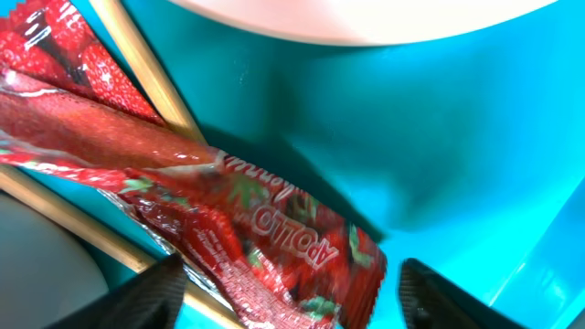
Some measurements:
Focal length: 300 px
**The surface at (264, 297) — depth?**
86 millimetres.

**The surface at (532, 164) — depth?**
99 millimetres.

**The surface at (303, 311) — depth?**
89 millimetres.

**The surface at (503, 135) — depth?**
95 millimetres.

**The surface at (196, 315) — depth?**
129 millimetres.

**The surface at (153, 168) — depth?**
73 millimetres.

